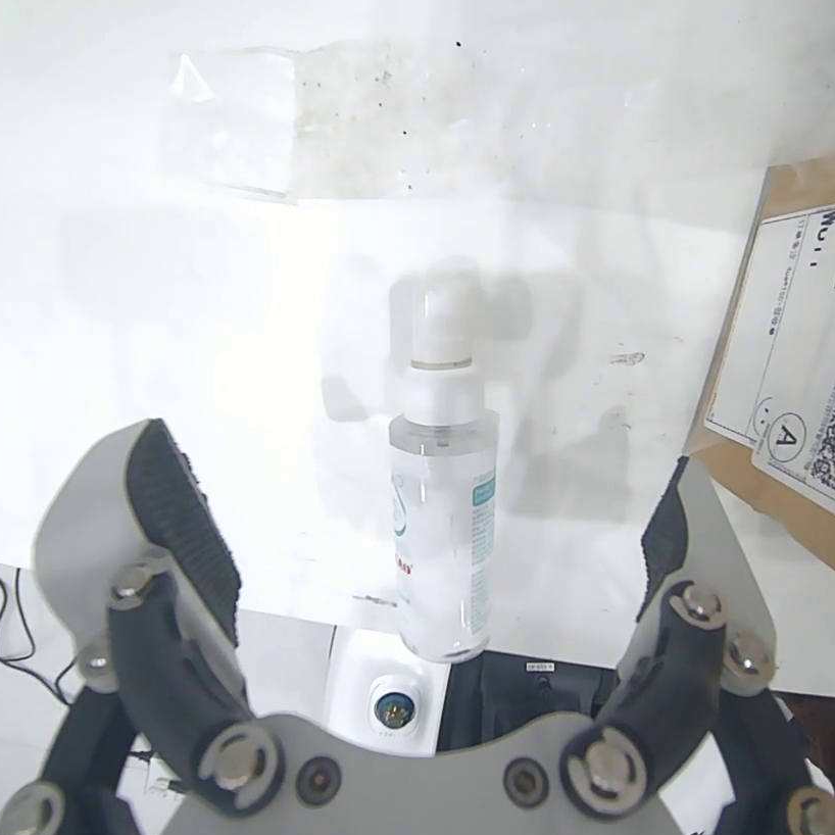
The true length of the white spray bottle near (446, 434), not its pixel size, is 15.0 cm.
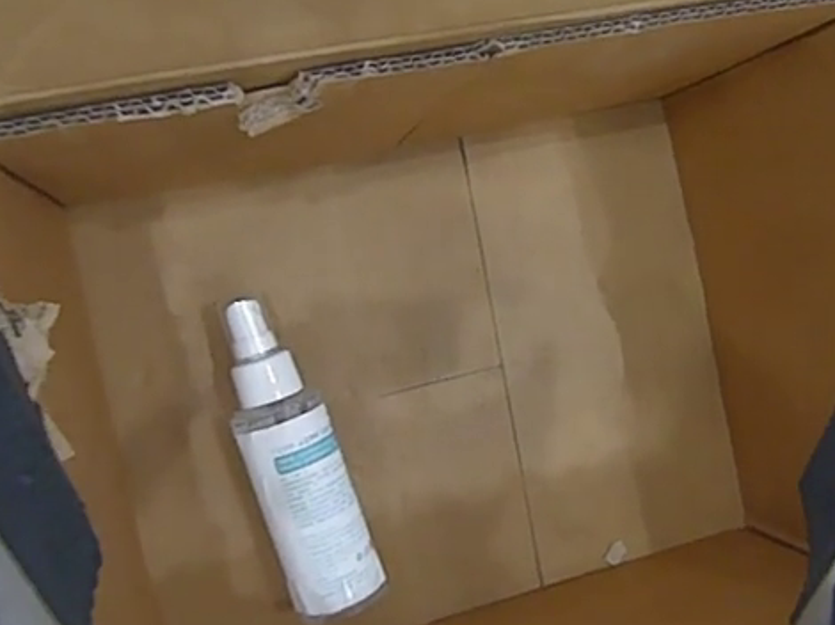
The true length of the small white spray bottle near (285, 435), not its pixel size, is 13.6 cm.
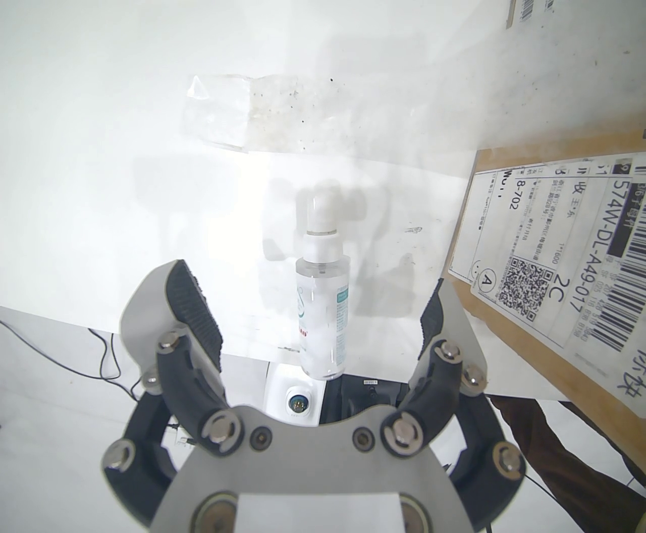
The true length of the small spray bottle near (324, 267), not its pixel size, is 14.6 cm.
